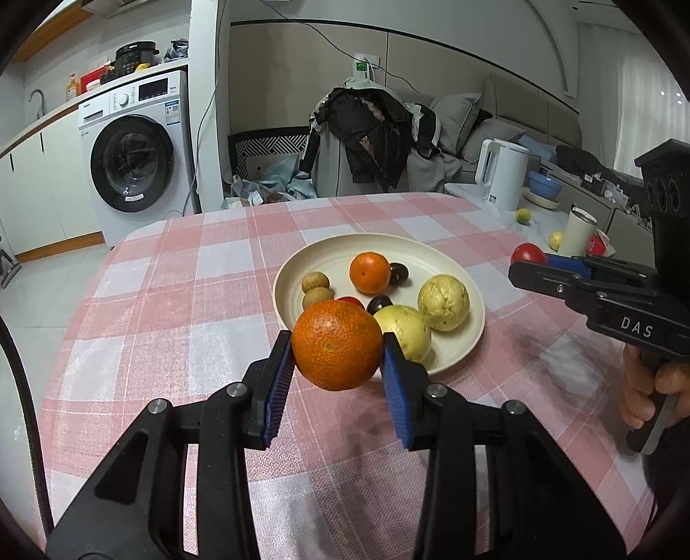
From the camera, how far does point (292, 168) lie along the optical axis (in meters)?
1.646

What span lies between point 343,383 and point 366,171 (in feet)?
3.393

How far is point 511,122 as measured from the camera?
5.780 ft

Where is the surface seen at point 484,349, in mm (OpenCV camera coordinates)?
(130, 66, 223)

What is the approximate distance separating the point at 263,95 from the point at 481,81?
178.7 centimetres

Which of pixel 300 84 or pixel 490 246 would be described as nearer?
pixel 490 246

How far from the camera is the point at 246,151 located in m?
1.548

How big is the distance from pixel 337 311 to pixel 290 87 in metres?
1.825

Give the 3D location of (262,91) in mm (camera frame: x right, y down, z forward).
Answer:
(-526, -1205, 1359)

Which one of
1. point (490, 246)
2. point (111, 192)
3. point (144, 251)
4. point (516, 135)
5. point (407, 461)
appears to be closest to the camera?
point (407, 461)

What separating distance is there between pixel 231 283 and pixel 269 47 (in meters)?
1.755

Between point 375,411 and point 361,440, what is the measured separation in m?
0.025

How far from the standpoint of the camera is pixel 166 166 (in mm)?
952

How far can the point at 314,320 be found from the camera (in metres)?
0.110

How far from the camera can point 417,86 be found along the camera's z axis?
5.174ft

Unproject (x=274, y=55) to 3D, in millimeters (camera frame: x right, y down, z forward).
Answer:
(-439, -1417, 1226)

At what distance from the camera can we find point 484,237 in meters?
0.402

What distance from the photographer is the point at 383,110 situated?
0.965 m

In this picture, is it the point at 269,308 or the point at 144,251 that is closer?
the point at 269,308

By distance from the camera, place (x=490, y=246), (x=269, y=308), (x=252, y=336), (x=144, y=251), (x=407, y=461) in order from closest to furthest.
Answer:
1. (x=407, y=461)
2. (x=252, y=336)
3. (x=269, y=308)
4. (x=144, y=251)
5. (x=490, y=246)

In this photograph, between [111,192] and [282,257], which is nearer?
[282,257]

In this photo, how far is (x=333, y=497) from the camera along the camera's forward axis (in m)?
0.126

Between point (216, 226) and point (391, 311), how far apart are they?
0.325 metres
